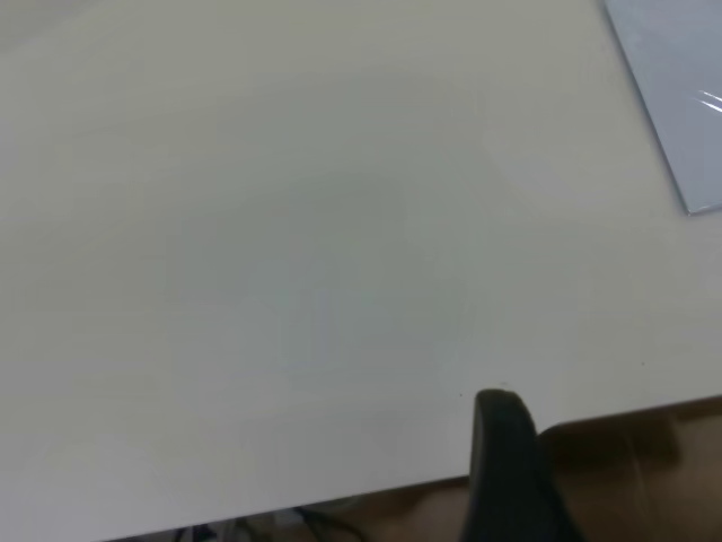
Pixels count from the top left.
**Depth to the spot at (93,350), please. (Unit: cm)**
56.1

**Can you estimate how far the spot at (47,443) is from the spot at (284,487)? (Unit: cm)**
18.9

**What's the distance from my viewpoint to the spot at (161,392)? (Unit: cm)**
54.7

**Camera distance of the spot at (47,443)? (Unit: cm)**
54.1

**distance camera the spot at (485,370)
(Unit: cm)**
53.5

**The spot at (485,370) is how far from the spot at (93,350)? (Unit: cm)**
31.4

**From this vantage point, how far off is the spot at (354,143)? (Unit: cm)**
60.1

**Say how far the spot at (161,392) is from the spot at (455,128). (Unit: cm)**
32.8

